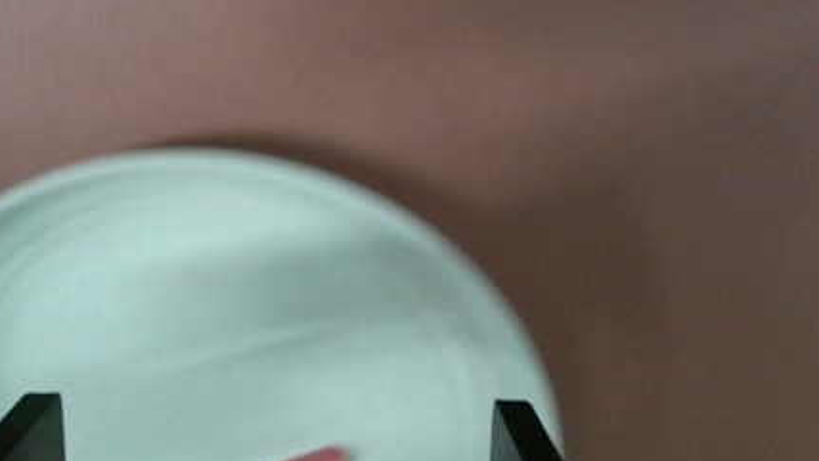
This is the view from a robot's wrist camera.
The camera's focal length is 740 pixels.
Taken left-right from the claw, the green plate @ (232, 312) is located 1.7 cm to the left.
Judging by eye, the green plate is 21.7 cm from the camera.
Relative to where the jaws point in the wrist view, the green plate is 1.2 cm up.
